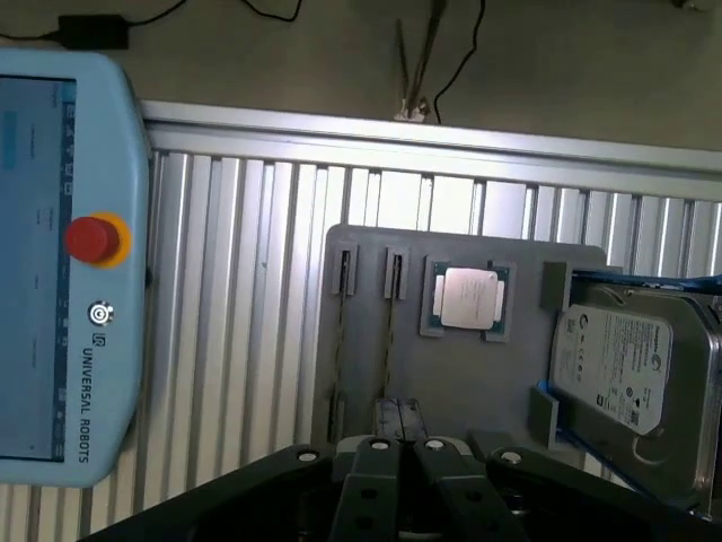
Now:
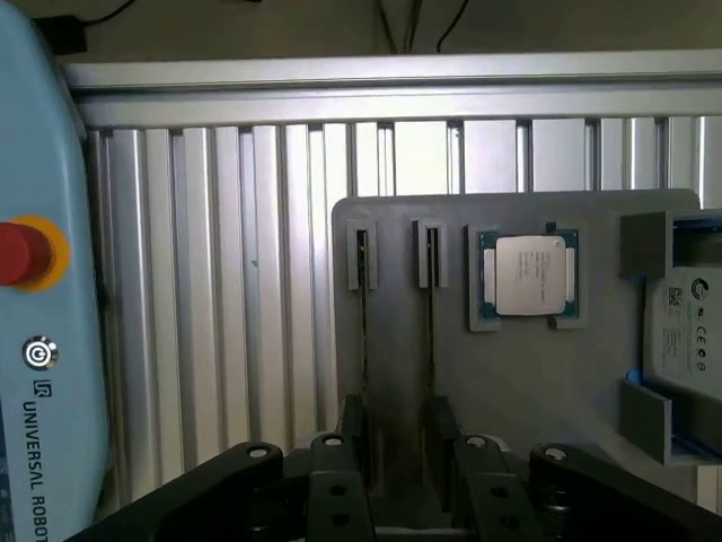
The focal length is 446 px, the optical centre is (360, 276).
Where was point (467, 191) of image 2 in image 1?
[431, 229]
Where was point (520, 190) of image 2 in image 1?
[471, 232]
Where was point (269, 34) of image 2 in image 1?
[297, 52]
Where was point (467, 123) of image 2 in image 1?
[437, 177]
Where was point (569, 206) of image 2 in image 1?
[506, 249]
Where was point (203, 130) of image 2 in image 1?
[237, 160]
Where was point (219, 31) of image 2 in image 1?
[252, 44]
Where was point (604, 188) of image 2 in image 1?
[536, 238]
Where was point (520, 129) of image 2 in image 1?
[477, 185]
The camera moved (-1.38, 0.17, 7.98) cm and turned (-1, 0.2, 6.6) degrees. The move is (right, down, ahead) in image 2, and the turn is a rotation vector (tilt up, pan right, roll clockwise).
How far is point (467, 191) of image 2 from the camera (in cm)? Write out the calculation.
Match in image 1: (431, 229)
Lens distortion: small
Without the rotation = (431, 229) rotated by (1, -0.2, -6.6) degrees = (423, 213)
Shift in x = 423 − 467 = -44 px
Pixels from centre = 423 − 360 = 63 px
Depth = (focal length × move right − pixels from centre × move ahead) / shift = (446 × (-1.38) − 63 × 7.98) / (-44) = (-615.48 − 502.74) / (-44) = -1118.22 / (-44) = 25.4 cm
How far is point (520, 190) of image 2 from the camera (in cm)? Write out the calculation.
Match in image 1: (471, 232)
Lens distortion: small
Without the rotation = (471, 232) rotated by (1, -0.2, -6.6) degrees = (463, 212)
Shift in x = 463 − 520 = -57 px
Pixels from centre = 463 − 360 = 103 px
Depth = (focal length × move right − pixels from centre × move ahead) / shift = (446 × (-1.38) − 103 × 7.98) / (-57) = (-615.48 − 821.94) / (-57) = -1437.42 / (-57) = 25.2 cm
